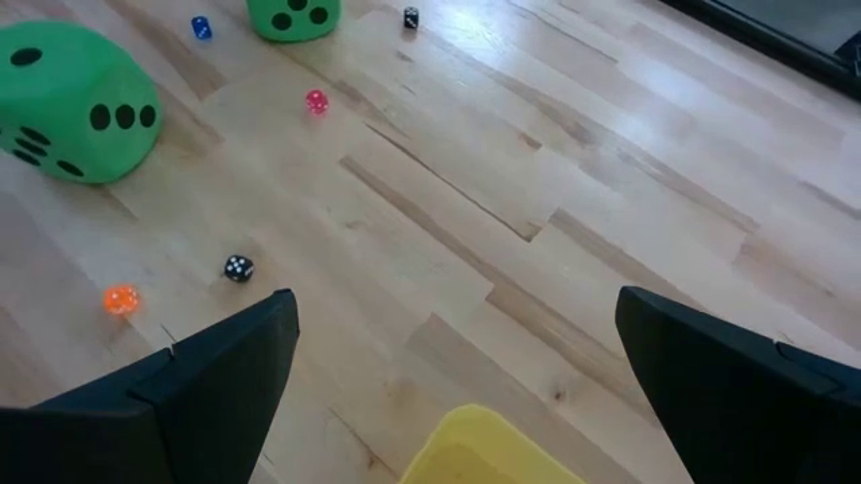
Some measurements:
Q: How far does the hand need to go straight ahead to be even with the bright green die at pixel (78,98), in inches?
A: Roughly 7.3 inches.
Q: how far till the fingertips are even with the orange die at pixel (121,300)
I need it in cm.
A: It's 14.5 centimeters.
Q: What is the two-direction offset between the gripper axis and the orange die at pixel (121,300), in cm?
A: It's 20.3 centimeters left and 7.6 centimeters down.
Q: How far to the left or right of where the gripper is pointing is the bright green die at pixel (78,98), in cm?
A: Probably 22.7 centimeters left.
